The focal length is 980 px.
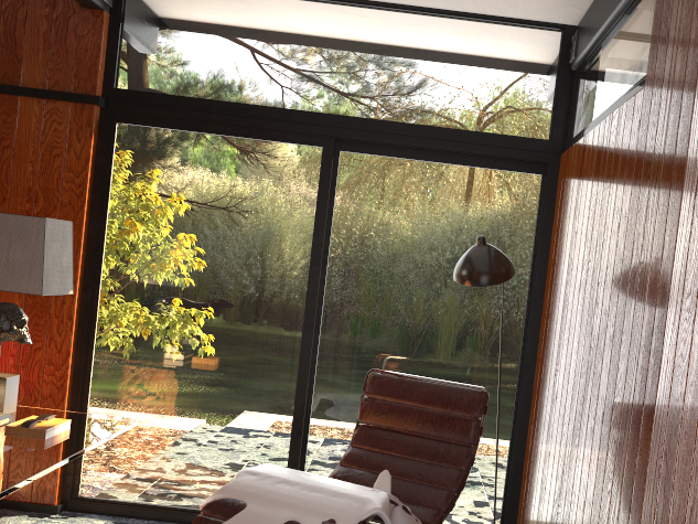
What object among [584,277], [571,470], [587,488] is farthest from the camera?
[584,277]

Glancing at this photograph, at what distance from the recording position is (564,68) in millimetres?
4629

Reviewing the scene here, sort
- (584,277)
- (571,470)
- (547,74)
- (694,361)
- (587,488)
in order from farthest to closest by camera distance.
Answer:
(547,74) > (584,277) > (571,470) > (587,488) > (694,361)

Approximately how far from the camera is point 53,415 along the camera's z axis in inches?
138

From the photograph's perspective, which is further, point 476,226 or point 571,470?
point 476,226

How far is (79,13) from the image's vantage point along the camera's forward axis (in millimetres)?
4725

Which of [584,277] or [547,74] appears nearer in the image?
[584,277]

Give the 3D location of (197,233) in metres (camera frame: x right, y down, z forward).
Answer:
(-0.72, -0.13, 4.76)

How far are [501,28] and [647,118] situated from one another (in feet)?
6.44

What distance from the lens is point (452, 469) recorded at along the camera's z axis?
12.9 feet

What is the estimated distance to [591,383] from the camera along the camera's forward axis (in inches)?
125

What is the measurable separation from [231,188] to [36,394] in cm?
133

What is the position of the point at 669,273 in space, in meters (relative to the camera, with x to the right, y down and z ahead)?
(0.79, 0.03, 2.36)

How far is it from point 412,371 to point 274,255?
2.85 feet

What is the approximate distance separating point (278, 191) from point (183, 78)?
27.2 inches

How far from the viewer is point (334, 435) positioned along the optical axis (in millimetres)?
4741

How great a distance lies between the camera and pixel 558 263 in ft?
14.1

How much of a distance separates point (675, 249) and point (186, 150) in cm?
292

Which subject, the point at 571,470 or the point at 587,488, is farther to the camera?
the point at 571,470

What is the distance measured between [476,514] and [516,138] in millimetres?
1831

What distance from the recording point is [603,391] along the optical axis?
2.98m

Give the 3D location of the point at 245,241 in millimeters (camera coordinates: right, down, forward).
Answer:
(-491, -97, 4740)

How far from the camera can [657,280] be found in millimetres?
2476
